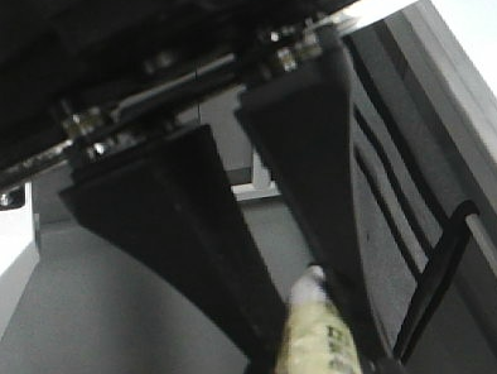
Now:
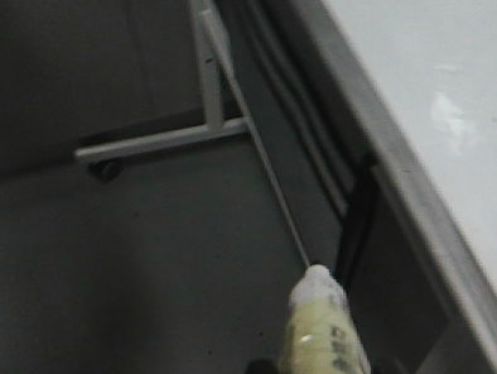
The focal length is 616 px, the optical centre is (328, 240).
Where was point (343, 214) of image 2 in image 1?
[421, 267]
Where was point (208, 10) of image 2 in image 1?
hidden
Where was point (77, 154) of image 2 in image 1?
hidden
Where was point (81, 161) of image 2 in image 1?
hidden
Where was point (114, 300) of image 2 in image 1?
[143, 359]
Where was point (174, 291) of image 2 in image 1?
[206, 354]
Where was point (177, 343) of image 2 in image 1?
out of view
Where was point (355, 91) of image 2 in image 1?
[485, 125]
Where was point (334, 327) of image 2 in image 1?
moved
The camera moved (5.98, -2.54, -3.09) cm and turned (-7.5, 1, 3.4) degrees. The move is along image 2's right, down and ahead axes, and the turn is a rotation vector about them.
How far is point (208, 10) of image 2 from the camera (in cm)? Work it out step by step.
Match in image 1: hidden, so can't triangulate
Depth ≈ 98.7 cm
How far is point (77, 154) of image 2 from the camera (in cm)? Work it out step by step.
Match in image 1: hidden, so can't triangulate
Depth ≈ 130.3 cm
